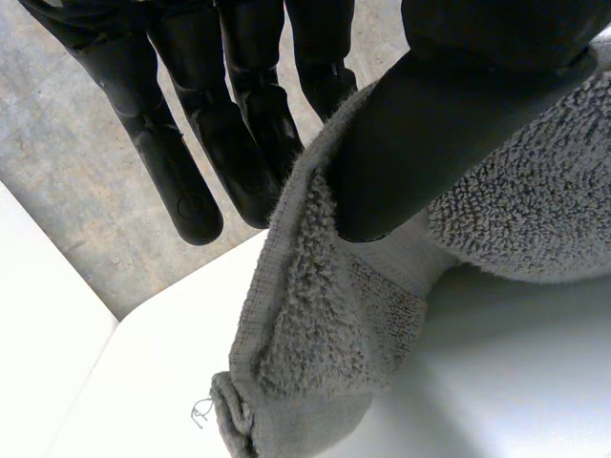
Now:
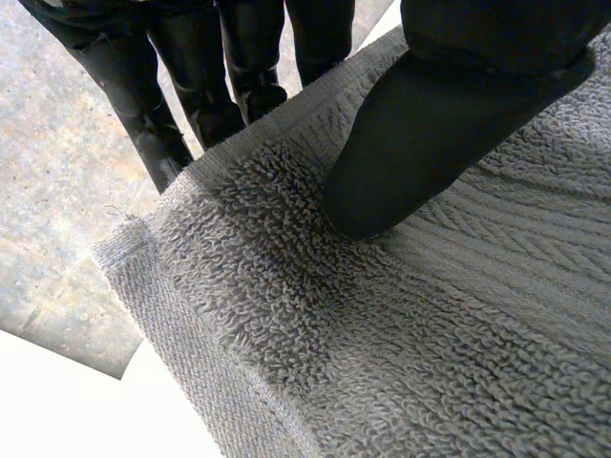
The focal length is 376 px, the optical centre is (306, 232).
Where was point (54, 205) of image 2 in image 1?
[134, 169]
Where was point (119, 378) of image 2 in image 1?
[120, 319]
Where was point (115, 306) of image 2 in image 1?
[142, 262]
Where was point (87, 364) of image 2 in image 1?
[100, 297]
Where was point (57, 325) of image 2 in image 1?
[93, 258]
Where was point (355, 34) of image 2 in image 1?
hidden
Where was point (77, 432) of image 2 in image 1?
[80, 345]
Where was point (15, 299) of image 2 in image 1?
[73, 225]
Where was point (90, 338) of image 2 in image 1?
[111, 278]
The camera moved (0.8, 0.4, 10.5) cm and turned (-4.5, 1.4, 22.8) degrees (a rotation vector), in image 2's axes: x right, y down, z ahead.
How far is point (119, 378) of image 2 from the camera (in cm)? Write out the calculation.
In image 1: (120, 319)
Lens distortion: small
Without the rotation = (120, 319) rotated by (4.5, -1.4, -22.8) degrees = (155, 356)
Parallax in x = 155 - 119 = 36 px
Pixels from centre = 155 - 306 = -151 px
Depth = (focal length * move right - pixels from centre * move ahead) / parallax = (376 * 0.8 - (-151) * 10.5) / 36 = (300.8 - (-1585.5)) / 36 = 1886.3 / 36 = 52.4 cm
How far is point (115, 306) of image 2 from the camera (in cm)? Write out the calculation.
In image 1: (142, 262)
Lens distortion: small
Without the rotation = (142, 262) rotated by (4.5, -1.4, -22.8) degrees = (152, 296)
Parallax in x = 152 - 115 = 37 px
Pixels from centre = 152 - 306 = -154 px
Depth = (focal length * move right - pixels from centre * move ahead) / parallax = (376 * 0.8 - (-154) * 10.5) / 37 = (300.8 - (-1617)) / 37 = 1917.8 / 37 = 51.8 cm
